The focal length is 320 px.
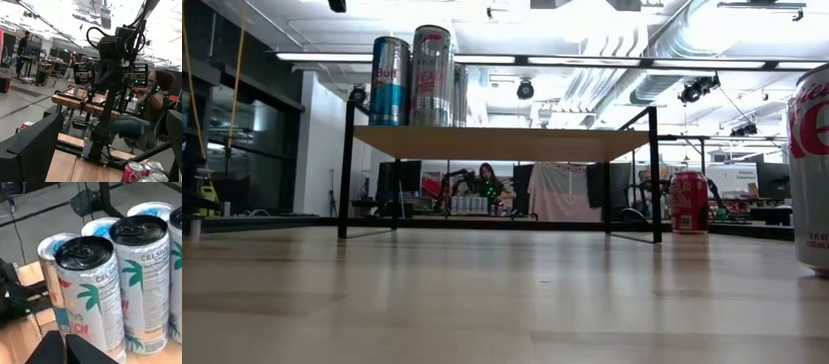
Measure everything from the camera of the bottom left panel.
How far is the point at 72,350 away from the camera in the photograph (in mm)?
88

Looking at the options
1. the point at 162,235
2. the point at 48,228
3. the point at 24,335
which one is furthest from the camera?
the point at 48,228

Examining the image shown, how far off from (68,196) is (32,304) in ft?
8.514

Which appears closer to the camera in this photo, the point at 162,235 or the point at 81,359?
the point at 81,359

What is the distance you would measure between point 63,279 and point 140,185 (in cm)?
290.0

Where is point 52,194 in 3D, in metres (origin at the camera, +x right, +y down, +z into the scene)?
(-0.399, -0.788, 3.270)

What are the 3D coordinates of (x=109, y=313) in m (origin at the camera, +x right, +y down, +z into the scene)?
(0.017, 0.039, 0.313)

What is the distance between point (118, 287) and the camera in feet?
1.030

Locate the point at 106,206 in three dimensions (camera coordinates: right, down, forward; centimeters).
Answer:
(11.8, -54.6, 274.8)

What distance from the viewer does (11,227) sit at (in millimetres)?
2830

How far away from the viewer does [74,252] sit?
0.991ft

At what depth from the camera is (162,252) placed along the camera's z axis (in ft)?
1.004

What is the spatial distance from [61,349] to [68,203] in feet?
10.007

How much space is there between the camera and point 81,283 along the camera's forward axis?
0.946 ft

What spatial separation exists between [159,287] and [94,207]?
8.465ft

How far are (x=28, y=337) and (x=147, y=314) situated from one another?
1.157 ft

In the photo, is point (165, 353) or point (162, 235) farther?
point (165, 353)

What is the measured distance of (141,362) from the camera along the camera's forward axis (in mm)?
384

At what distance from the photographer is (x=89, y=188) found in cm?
308.1

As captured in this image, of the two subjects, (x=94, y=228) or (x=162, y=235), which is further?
(x=94, y=228)

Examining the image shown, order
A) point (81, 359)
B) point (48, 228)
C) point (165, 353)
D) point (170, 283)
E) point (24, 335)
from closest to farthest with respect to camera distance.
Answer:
point (81, 359), point (170, 283), point (165, 353), point (24, 335), point (48, 228)

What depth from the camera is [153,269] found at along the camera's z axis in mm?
312

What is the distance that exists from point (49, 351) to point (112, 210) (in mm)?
2696
